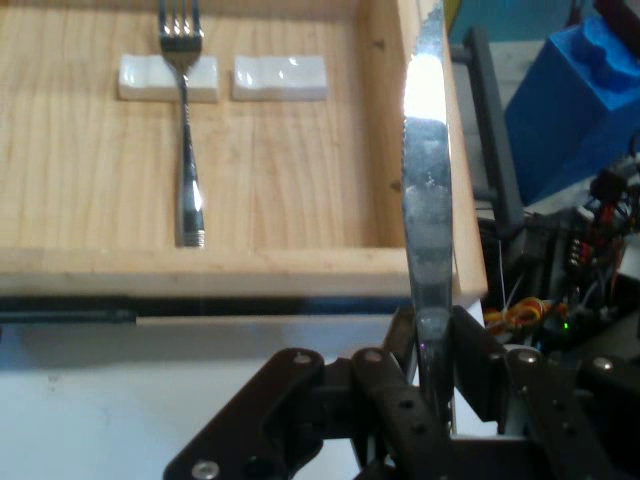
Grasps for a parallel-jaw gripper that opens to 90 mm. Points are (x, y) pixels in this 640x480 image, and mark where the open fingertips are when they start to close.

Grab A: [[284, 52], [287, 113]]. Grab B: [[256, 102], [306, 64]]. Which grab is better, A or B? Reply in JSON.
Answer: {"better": "A", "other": "too_narrow"}

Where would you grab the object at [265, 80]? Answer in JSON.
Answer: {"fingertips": [[278, 54], [284, 112]]}

